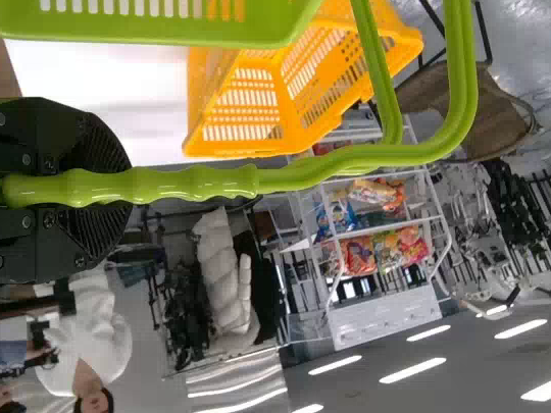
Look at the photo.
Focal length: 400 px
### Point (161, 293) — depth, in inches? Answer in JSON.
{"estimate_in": 148.7}

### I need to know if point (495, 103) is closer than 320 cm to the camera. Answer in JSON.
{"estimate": true}

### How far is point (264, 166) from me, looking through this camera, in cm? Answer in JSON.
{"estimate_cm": 350.1}

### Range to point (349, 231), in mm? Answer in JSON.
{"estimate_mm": 2000}

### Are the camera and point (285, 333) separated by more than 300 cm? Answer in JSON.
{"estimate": true}

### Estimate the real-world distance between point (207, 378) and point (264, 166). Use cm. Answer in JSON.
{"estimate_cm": 215.4}

